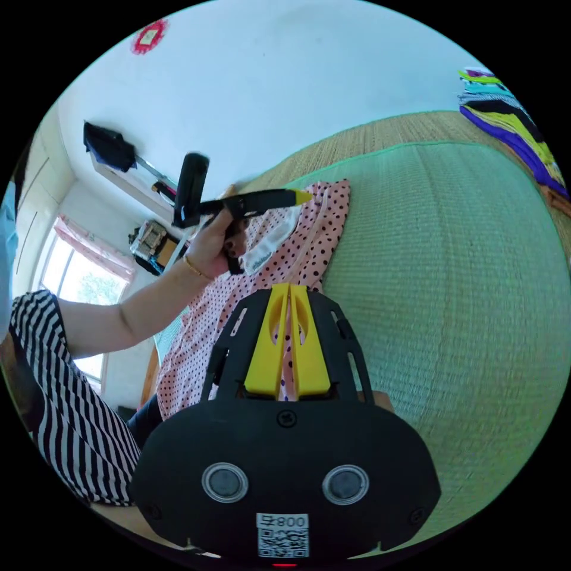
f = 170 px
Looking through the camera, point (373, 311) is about 227 millimetres away.
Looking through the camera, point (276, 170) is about 850 millimetres away.
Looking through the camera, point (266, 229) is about 552 millimetres away.
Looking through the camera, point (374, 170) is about 329 millimetres away.
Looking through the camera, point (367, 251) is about 273 millimetres away.
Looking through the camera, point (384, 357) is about 189 millimetres away.
